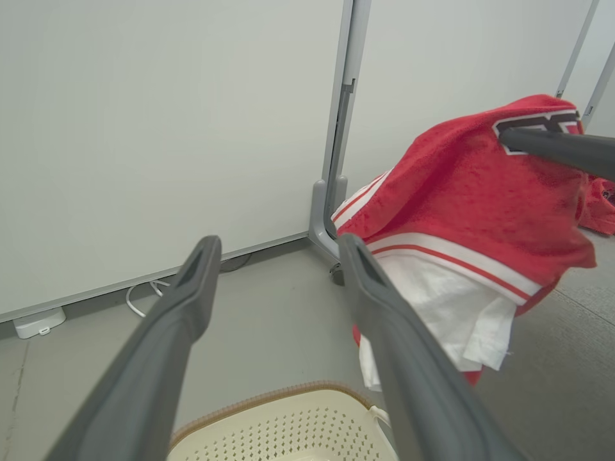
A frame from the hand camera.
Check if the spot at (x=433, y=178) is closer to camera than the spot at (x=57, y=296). yes
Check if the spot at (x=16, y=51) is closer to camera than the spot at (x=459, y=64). yes
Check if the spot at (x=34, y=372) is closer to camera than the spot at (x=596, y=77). yes
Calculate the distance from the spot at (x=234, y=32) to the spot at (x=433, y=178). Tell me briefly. About 54.4 centimeters.
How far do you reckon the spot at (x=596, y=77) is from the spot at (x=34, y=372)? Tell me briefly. Just about 187.8 centimeters.
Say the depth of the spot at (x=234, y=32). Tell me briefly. Estimated at 56.9 centimeters.
